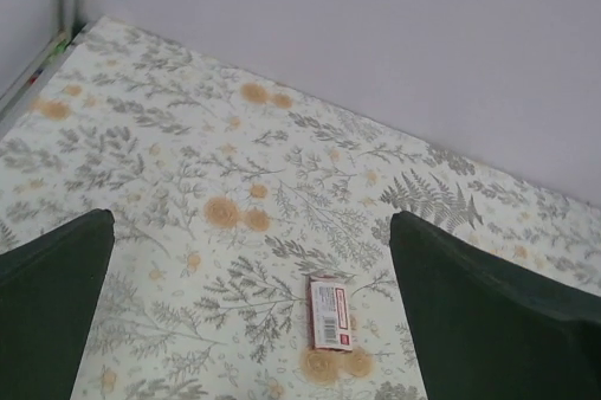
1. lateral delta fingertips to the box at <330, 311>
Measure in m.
Right by 0.073m
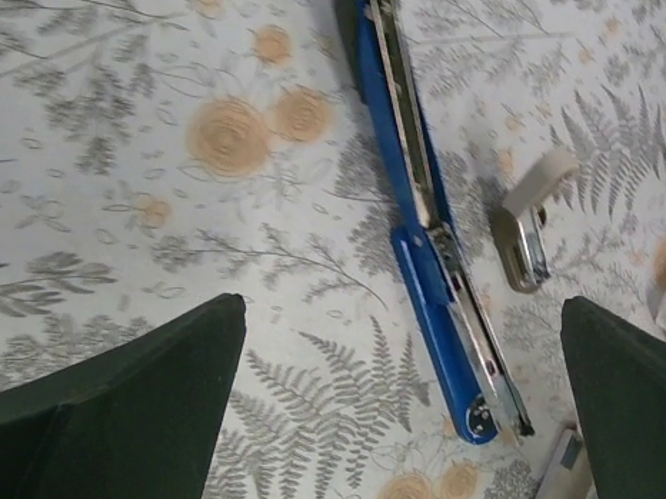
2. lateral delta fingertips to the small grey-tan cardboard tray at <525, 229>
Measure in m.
Right by 0.075m
